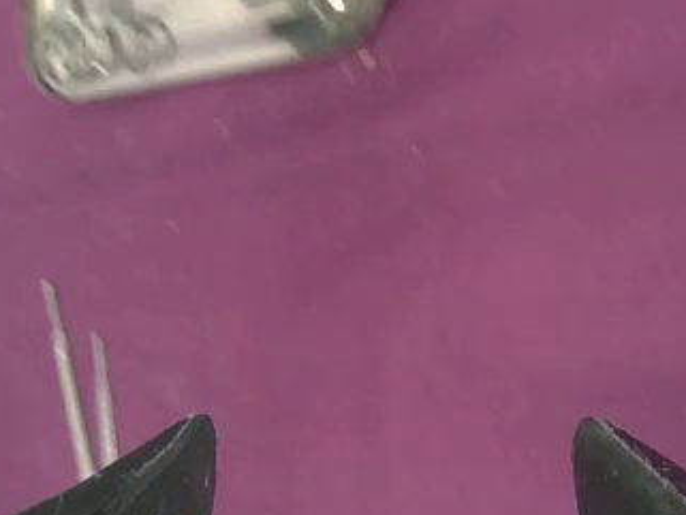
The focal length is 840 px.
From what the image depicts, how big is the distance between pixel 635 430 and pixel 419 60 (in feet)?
0.55

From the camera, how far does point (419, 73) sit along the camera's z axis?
0.34 m

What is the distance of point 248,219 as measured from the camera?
41.0cm

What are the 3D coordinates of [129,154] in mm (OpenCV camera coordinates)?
(-112, -53, 459)

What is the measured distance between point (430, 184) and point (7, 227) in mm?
309

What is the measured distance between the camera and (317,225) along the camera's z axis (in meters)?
0.39

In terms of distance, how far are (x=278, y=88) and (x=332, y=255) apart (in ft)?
0.26

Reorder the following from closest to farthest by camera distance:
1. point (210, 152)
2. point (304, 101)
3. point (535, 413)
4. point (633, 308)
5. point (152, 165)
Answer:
point (633, 308) → point (535, 413) → point (304, 101) → point (210, 152) → point (152, 165)

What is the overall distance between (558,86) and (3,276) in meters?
0.39

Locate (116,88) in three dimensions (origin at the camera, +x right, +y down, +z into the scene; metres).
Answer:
(-0.116, -0.086, 0.452)

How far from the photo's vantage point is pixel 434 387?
1.158 feet

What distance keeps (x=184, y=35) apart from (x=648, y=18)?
8.87 inches

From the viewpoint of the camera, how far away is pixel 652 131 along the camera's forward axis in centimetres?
28.9

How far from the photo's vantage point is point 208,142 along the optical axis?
0.42 m

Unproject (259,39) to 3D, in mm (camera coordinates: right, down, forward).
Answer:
(-37, -97, 391)

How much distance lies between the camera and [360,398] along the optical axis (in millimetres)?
378

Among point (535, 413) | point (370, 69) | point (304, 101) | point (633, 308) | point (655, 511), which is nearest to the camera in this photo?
point (655, 511)

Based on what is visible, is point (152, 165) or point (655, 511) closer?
point (655, 511)

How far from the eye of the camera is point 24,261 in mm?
529

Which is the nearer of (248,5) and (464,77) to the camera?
(464,77)

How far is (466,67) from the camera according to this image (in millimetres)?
332

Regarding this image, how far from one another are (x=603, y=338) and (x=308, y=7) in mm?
187

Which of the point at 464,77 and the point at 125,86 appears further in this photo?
the point at 125,86
